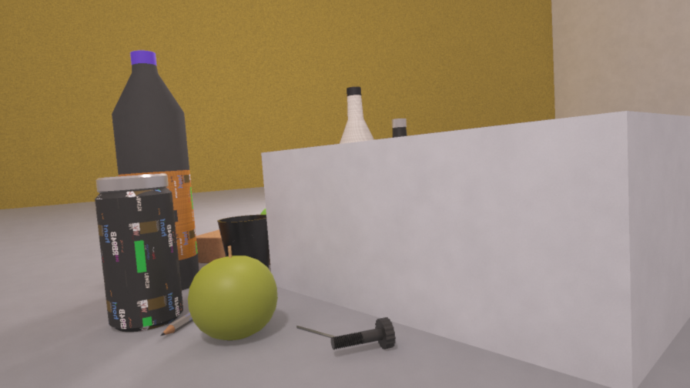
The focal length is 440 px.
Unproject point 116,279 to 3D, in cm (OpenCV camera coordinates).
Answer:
(-21.9, 8.2, 41.8)

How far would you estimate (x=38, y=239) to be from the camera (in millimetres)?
1164

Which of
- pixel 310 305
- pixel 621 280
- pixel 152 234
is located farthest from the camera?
pixel 310 305

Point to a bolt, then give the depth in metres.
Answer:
(370, 336), 0.344 metres

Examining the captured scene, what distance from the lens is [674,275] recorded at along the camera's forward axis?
33.3cm

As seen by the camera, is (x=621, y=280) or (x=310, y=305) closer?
(x=621, y=280)

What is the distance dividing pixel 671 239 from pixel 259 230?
1.451 feet

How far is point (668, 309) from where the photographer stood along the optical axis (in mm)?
321

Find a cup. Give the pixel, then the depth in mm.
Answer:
(246, 236), 577 mm

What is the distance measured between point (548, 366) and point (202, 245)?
565 millimetres

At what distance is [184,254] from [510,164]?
0.430 meters

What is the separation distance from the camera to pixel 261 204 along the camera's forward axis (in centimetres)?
179.4

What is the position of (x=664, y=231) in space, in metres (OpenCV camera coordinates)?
(0.228, 0.027, 0.311)

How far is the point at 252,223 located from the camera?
1.893ft

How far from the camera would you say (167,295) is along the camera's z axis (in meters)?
0.437

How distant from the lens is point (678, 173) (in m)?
0.340

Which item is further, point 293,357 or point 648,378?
point 293,357

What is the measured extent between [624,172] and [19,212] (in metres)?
2.856

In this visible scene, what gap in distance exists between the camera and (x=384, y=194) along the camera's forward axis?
0.399m

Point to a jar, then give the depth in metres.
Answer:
(139, 252), 0.418 metres
